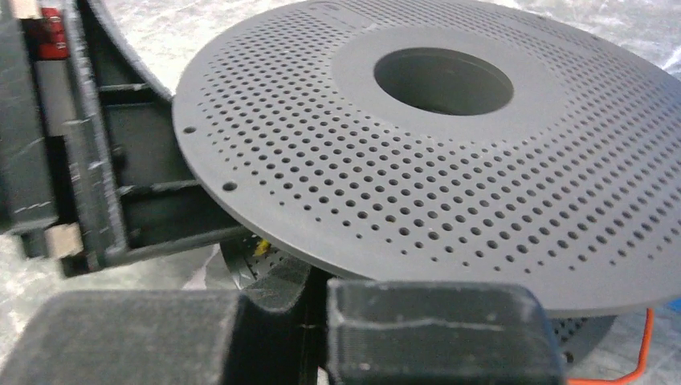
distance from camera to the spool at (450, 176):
3.9 inches
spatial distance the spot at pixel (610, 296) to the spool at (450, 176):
1.8 inches
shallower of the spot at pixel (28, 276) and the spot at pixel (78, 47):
the spot at pixel (78, 47)
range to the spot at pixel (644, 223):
3.6 inches
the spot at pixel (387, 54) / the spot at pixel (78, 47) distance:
4.6 inches
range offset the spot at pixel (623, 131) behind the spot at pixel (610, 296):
1.7 inches
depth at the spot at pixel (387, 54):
5.9 inches
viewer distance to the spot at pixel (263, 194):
3.7 inches
